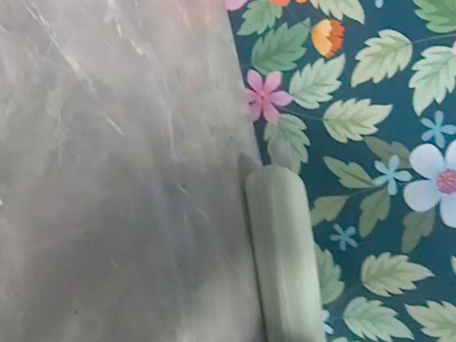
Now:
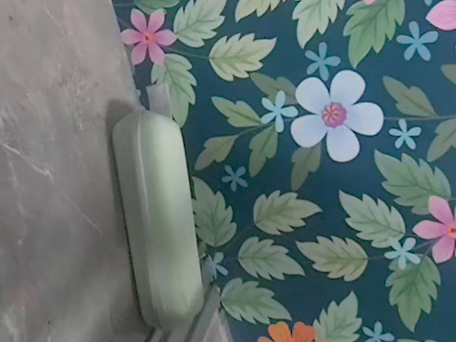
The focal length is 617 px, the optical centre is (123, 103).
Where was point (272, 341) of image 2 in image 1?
out of view
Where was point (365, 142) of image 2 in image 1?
out of view
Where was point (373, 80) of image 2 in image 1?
out of view
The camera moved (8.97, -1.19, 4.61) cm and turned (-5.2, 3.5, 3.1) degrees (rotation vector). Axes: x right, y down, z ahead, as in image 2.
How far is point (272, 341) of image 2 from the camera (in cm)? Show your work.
Same point in image 1: out of view, so can't triangulate
Estimated depth ≈ 69.7 cm
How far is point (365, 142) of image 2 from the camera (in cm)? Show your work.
Same point in image 1: out of view, so can't triangulate
Estimated depth ≈ 62.2 cm
